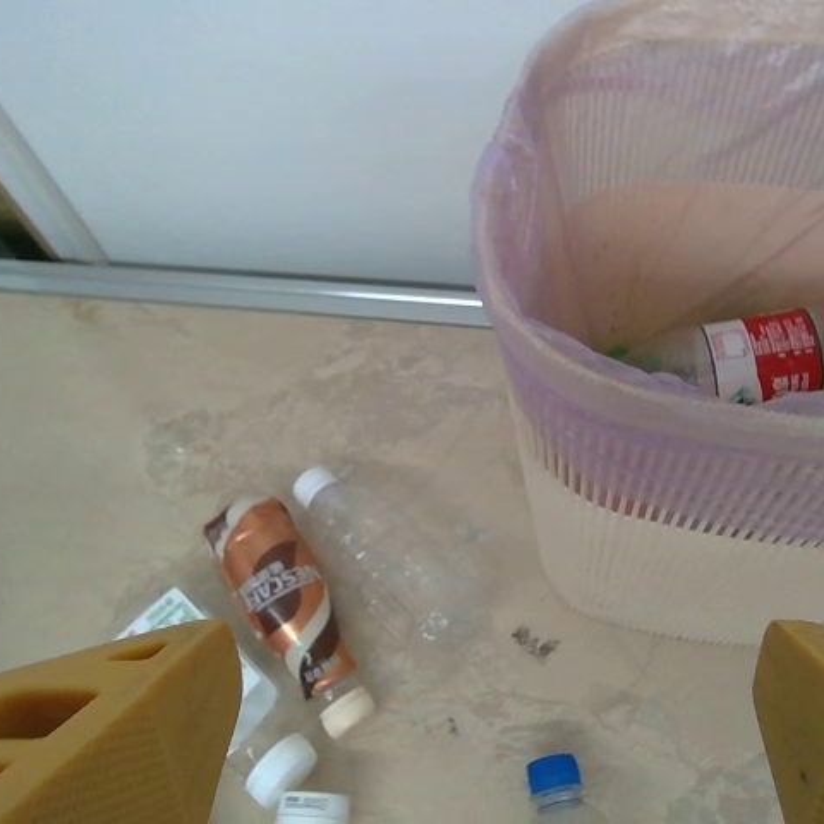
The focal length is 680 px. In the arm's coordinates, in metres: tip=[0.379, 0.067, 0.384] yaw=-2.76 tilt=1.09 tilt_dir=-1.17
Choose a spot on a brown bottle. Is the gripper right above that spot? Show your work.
Brown bottle: pixel (282, 593)
Spot straight below the gripper: below the image
Gap right in the image ≈ -0.149 m
Gap up in the image ≈ 0.126 m
Image right, in the arm's axes = (cos(yaw), sin(yaw)) = (cos(-2.76), sin(-2.76)) = (-0.928, -0.372)
Image up, in the arm's axes = (-sin(yaw), cos(yaw)) = (0.372, -0.928)
Move = gap right × image right + gap up × image up = -0.149 × (-0.928, -0.372) + 0.126 × (0.372, -0.928) = (0.185, -0.062) m
Target = tip + move = (0.379, 0.067) + (0.185, -0.062) = (0.564, 0.005) m
Distance to move = √(0.185² + (-0.062)²) = 0.195 m
Lined up (within 0.02 m)? 0.195 ≥ 0.02, so no
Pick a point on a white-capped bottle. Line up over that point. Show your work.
White-capped bottle: pixel (378, 550)
Spot straight below the gripper: below the image
Gap right in the image ≈ -0.091 m
Gap up in the image ≈ 0.154 m
Image right, in the arm's axes = (cos(yaw), sin(yaw)) = (cos(-2.76), sin(-2.76)) = (-0.928, -0.372)
Image up, in the arm's axes = (-sin(yaw), cos(yaw)) = (0.372, -0.928)
Move = gap right × image right + gap up × image up = -0.091 × (-0.928, -0.372) + 0.154 × (0.372, -0.928) = (0.142, -0.109) m
Target = tip + move = (0.379, 0.067) + (0.142, -0.109) = (0.521, -0.042) m
Distance to move = √(0.142² + (-0.109)²) = 0.179 m
Already lined up (within 0.02 m)? 0.179 ≥ 0.02, so no
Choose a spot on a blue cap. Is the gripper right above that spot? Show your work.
Blue cap: pixel (551, 781)
Spot straight below the gripper: below the image
Gap right in the image ≈ 0.017 m
Gap up in the image ≈ 0.022 m
Image right, in the arm's axes = (cos(yaw), sin(yaw)) = (cos(-2.76), sin(-2.76)) = (-0.928, -0.372)
Image up, in the arm's axes = (-sin(yaw), cos(yaw)) = (0.372, -0.928)
Move = gap right × image right + gap up × image up = 0.017 × (-0.928, -0.372) + 0.022 × (0.372, -0.928) = (-0.008, -0.027) m
Target = tip + move = (0.379, 0.067) + (-0.008, -0.027) = (0.371, 0.040) m
Distance to move = √((-0.008)² + (-0.027)²) = 0.028 m
Lined up (within 0.02 m)? 0.028 ≥ 0.02, so no
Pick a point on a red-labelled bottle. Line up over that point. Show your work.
Red-labelled bottle: pixel (754, 356)
Spot straight below the gripper: below the image
Gap right in the image ≈ 0.152 m
Gap up in the image ≈ 0.246 m
Image right, in the arm's axes = (cos(yaw), sin(yaw)) = (cos(-2.76), sin(-2.76)) = (-0.928, -0.372)
Image up, in the arm's axes = (-sin(yaw), cos(yaw)) = (0.372, -0.928)
Move = gap right × image right + gap up × image up = 0.152 × (-0.928, -0.372) + 0.246 × (0.372, -0.928) = (-0.050, -0.285) m
Target = tip + move = (0.379, 0.067) + (-0.050, -0.285) = (0.329, -0.218) m
Distance to move = √((-0.050)² + (-0.285)²) = 0.289 m
Already lined up (within 0.02 m)? 0.289 ≥ 0.02, so no
